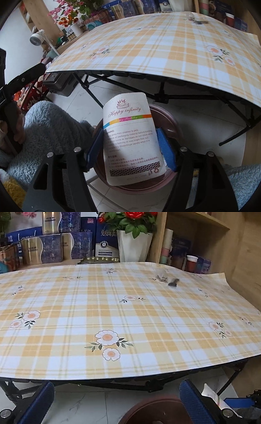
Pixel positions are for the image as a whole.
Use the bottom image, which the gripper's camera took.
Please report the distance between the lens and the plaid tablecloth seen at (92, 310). 32.4 centimeters
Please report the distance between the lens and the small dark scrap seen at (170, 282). 55.4 centimeters
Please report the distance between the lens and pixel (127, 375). 20.0 centimeters
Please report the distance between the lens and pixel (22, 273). 50.5 centimeters
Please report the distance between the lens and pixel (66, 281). 45.0 centimeters
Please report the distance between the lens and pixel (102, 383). 19.5 centimeters
